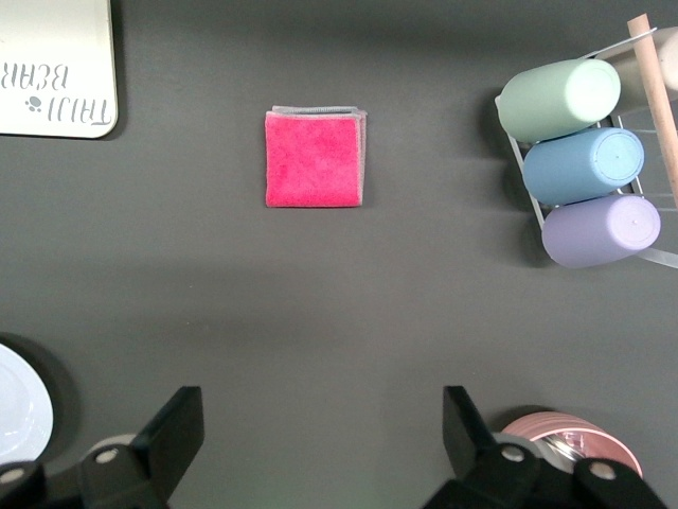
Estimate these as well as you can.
Q: In this picture, how far from the camera is the pink cloth at (315, 158)? Reply in plain English.
A: About 499 mm from the camera.
Q: What distance is the spot at pixel (125, 100) from the camera at? Reply in plain English.
A: Roughly 506 mm from the viewpoint.
Q: From where this photo was taken, how far away is the spot at pixel (656, 232)? Reply in plain English.
A: It's roughly 388 mm from the lens.
Q: The spot at pixel (588, 312) — depth? Reply in plain English.
A: 560 mm or so.
Q: How far back from the lens is the spot at pixel (149, 268)? Reply in plain English.
A: Roughly 552 mm.
